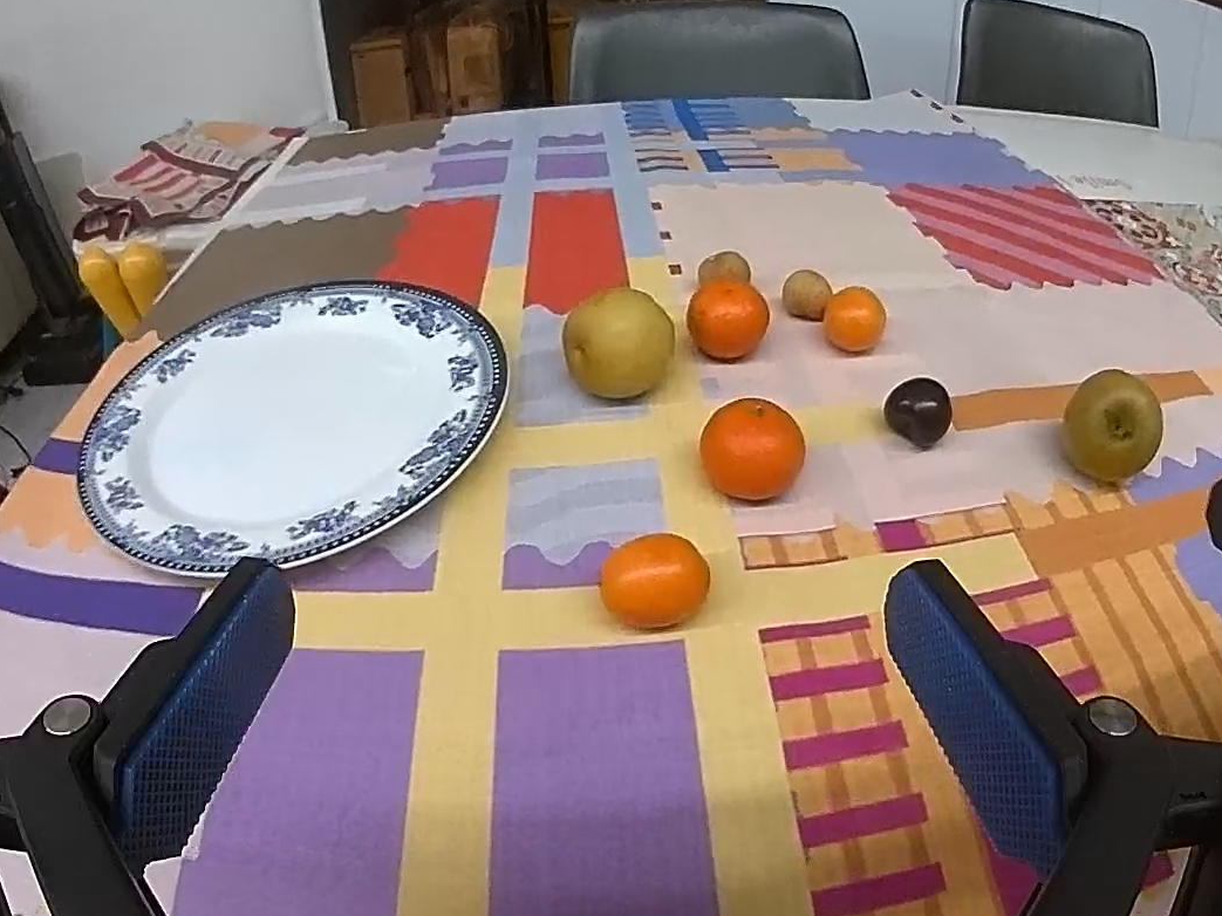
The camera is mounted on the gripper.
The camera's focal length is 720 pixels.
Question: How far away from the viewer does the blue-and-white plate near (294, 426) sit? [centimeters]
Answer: I'd estimate 31.3 cm.

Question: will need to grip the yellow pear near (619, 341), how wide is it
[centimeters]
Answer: Something like 4.9 cm.

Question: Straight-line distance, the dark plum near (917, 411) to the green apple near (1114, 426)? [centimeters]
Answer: About 9.0 cm apart.

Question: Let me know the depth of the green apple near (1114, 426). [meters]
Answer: Looks like 0.241 m.

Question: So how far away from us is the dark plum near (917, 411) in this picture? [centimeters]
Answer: I'd estimate 27.8 cm.

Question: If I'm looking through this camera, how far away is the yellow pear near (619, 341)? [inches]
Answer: Its depth is about 11.8 in.

